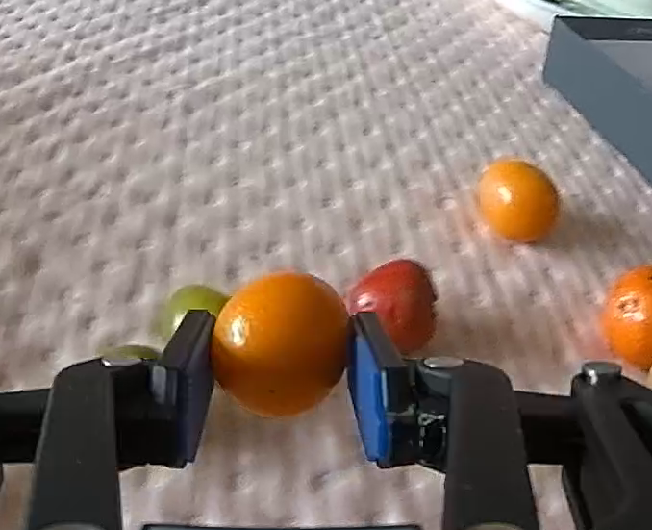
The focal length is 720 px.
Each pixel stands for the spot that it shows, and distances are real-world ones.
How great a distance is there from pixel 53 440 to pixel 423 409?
58mm

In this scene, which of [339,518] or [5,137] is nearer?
[339,518]

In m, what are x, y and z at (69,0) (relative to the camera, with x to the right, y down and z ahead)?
(-0.181, -0.183, 0.458)

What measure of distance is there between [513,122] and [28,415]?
33.8cm

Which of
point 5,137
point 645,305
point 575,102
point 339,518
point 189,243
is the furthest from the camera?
point 575,102

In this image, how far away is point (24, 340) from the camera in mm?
231

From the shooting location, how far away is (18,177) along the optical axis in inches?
11.91

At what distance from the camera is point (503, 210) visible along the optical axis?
0.292 m

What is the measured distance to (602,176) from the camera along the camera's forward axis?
349mm

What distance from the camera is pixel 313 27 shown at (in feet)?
1.512

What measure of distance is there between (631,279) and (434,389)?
0.161m

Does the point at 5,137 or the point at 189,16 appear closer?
the point at 5,137

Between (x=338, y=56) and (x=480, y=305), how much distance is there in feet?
0.719

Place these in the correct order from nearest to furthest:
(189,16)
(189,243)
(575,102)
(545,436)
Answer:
(545,436), (189,243), (575,102), (189,16)

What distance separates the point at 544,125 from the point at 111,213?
241 mm

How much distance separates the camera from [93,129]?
0.337m

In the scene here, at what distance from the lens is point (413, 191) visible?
32.3cm

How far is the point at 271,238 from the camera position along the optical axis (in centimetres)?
28.9

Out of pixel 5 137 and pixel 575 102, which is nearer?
pixel 5 137

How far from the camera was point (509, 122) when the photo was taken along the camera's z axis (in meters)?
0.382

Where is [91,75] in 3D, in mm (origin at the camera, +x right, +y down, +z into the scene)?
(-132, -105, 379)

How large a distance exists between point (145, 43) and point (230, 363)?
0.328 m

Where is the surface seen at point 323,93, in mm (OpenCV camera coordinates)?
(-1, -94, 386)
